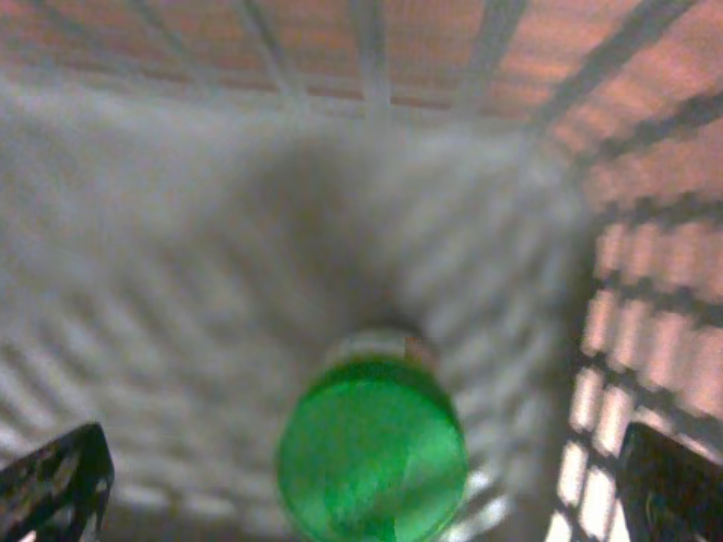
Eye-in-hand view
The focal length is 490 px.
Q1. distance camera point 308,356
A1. 0.251 metres

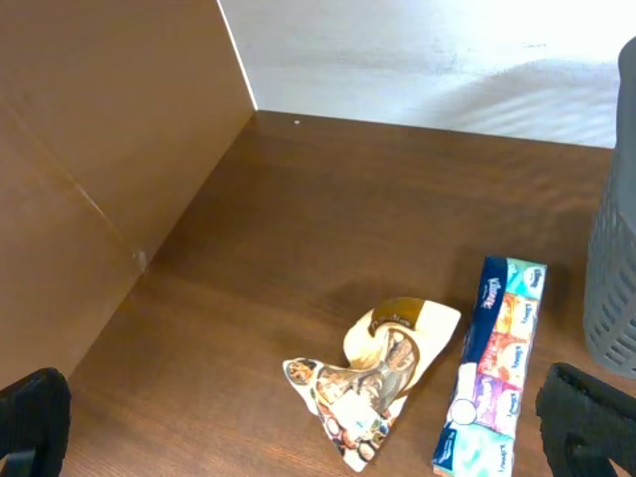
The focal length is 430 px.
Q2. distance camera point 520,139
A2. 0.733 metres

